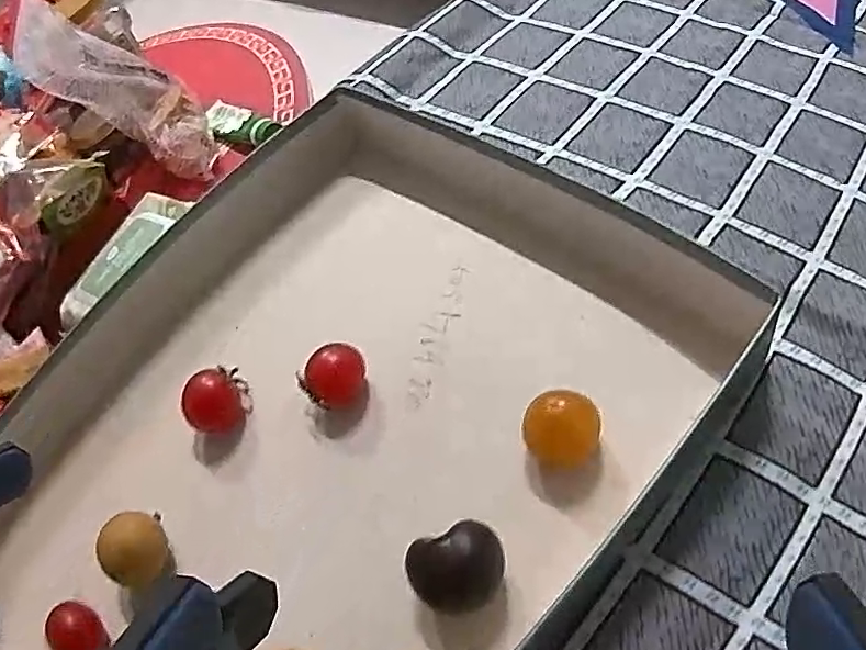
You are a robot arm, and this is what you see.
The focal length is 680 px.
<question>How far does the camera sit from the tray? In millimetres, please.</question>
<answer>240 mm</answer>
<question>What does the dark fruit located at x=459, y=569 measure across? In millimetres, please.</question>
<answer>26 mm</answer>
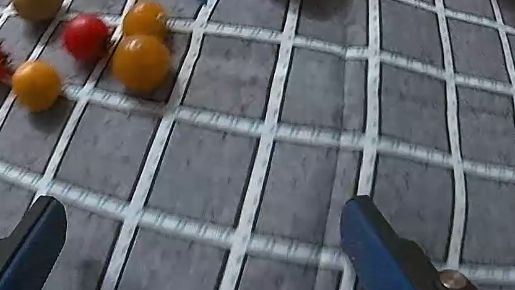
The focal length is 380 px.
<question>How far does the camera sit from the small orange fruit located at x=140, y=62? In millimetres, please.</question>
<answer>144 mm</answer>
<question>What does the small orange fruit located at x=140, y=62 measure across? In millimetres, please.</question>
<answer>23 mm</answer>
